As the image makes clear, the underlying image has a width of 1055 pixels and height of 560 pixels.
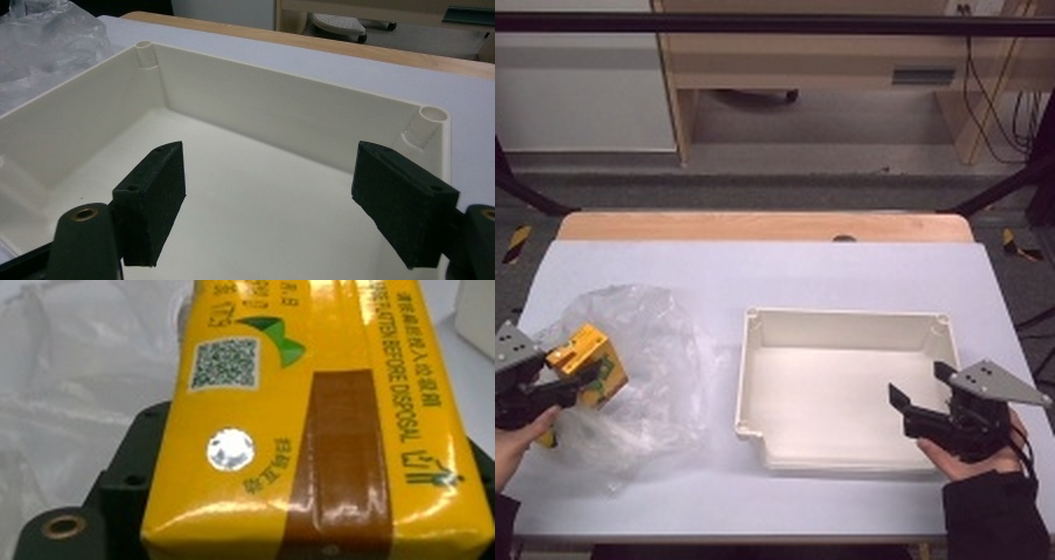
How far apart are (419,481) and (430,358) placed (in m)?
0.023

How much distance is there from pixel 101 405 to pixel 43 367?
0.048 m

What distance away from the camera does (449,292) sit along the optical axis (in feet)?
1.138

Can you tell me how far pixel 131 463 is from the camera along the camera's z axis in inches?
3.27

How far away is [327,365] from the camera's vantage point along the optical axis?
3.07 inches

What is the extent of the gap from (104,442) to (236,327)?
0.630ft

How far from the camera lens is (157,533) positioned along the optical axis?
6.3 cm

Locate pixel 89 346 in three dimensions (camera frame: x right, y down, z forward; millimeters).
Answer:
(-94, -44, 299)

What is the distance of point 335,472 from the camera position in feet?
0.219

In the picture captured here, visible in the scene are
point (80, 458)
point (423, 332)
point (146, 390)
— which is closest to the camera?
point (423, 332)

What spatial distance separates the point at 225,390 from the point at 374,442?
0.074 ft

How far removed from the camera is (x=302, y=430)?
0.232ft

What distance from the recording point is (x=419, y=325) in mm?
84

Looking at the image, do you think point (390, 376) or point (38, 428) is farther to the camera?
point (38, 428)

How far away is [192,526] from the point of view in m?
0.063

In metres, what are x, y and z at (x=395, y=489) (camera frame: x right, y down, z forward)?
(0.019, 0.009, 0.065)

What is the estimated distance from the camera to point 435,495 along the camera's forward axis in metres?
0.065

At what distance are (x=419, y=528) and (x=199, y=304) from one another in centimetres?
5.0

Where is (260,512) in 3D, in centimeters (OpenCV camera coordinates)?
(0.2, 1.1, 6.3)

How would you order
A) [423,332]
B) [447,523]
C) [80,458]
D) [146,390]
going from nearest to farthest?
[447,523] < [423,332] < [80,458] < [146,390]
